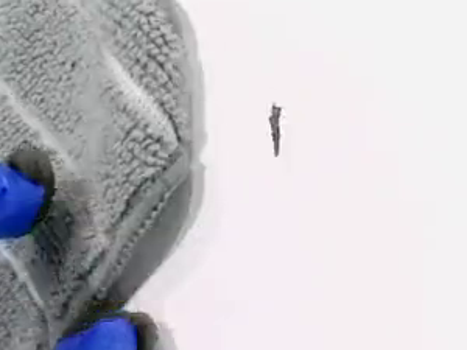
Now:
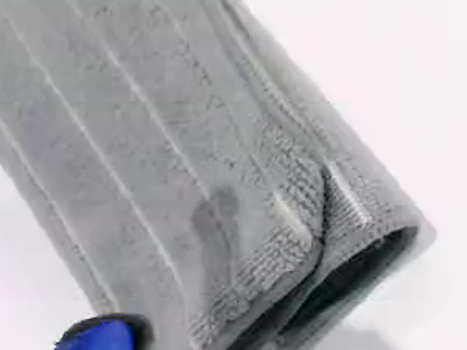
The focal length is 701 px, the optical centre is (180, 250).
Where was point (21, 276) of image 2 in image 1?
out of view
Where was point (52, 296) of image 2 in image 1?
out of view
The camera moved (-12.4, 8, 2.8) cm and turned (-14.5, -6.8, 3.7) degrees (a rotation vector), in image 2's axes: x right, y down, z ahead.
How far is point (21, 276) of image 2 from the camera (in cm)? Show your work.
In image 1: out of view, so can't triangulate
Depth ≈ 31.1 cm
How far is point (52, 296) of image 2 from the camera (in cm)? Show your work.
In image 1: out of view, so can't triangulate
Depth ≈ 30.0 cm
